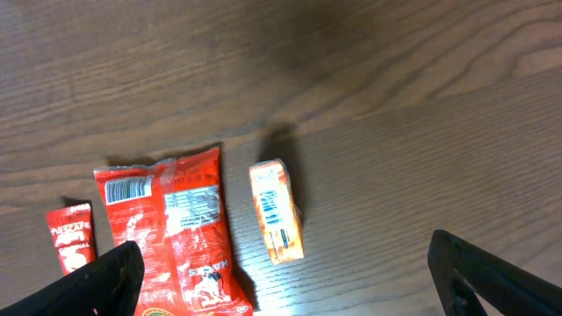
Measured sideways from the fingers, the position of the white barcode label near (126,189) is 127 millimetres to the left.
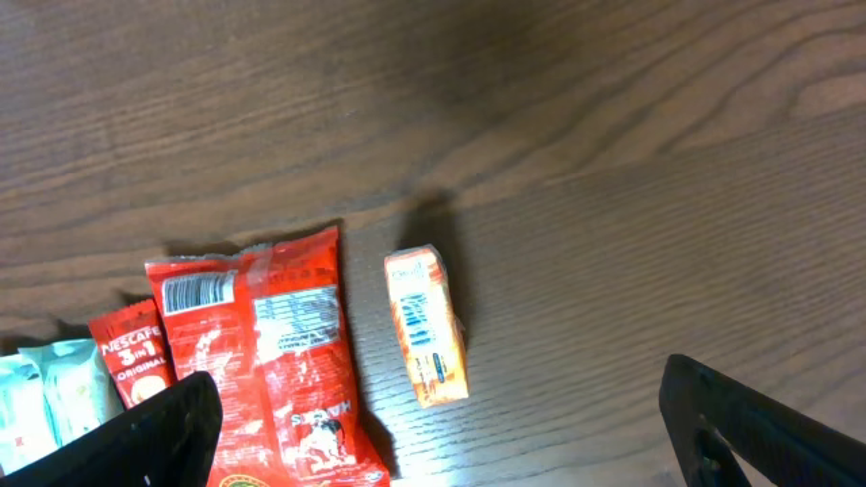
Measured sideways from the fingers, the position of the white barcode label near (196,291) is 126 millimetres to the left.
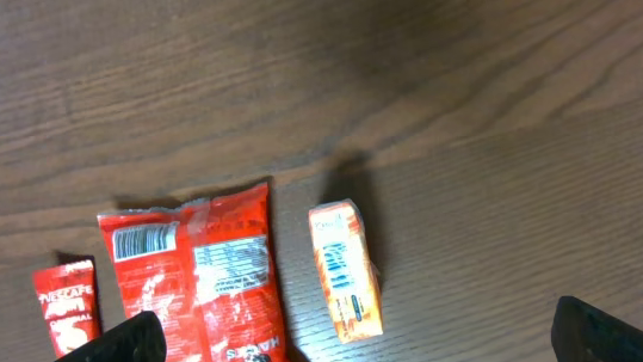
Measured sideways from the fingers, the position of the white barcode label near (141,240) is 127 millimetres to the left.
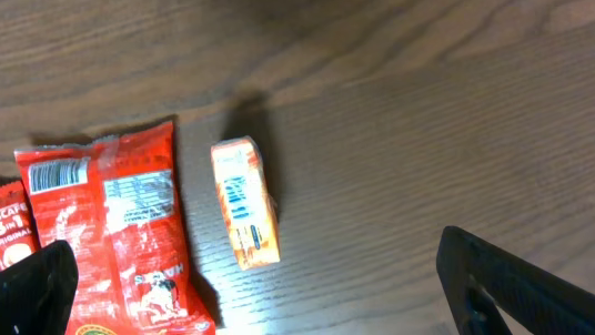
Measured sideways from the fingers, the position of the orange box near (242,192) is 4 millimetres to the left.
